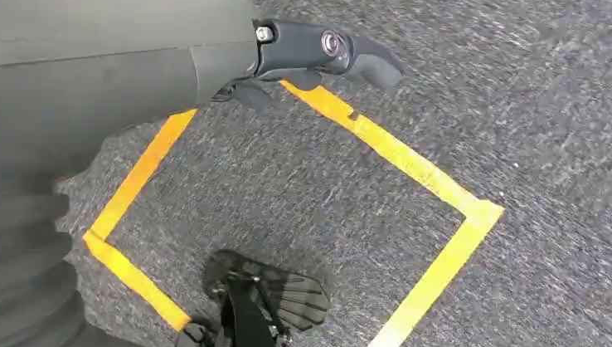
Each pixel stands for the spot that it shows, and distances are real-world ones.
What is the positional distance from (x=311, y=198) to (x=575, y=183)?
1.011 feet

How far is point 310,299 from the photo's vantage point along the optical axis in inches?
17.69

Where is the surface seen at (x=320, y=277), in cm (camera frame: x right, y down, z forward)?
(1.9, 13.2, 45.1)

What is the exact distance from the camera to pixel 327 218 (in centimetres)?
45.0

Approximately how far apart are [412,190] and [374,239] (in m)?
0.076

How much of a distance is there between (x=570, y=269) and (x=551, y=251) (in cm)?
2.8

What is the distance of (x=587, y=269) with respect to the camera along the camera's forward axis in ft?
1.270

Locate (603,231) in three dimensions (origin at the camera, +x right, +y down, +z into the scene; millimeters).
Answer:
(335, 65, 384)

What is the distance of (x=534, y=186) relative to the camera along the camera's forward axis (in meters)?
0.400

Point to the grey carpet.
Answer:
(542, 95)

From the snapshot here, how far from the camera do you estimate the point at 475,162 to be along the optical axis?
415mm

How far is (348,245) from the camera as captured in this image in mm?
443

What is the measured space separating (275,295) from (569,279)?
0.346m

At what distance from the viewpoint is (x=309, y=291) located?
450 mm

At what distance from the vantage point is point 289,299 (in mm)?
450
